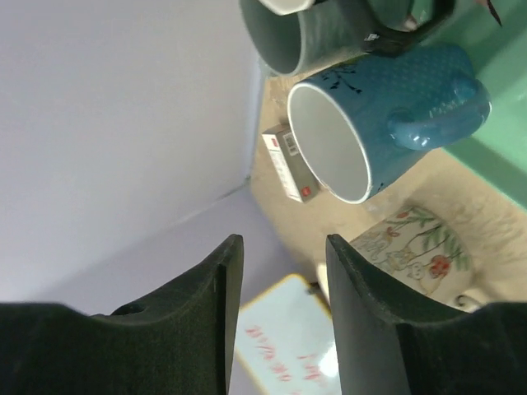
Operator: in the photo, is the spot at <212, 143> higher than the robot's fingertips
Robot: yes
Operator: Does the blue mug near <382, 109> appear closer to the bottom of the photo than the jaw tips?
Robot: no
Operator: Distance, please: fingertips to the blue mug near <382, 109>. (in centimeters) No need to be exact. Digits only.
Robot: 9
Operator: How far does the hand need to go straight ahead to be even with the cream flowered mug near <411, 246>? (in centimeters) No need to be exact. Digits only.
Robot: 9
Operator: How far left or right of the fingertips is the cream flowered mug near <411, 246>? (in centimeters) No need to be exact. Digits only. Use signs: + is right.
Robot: +11
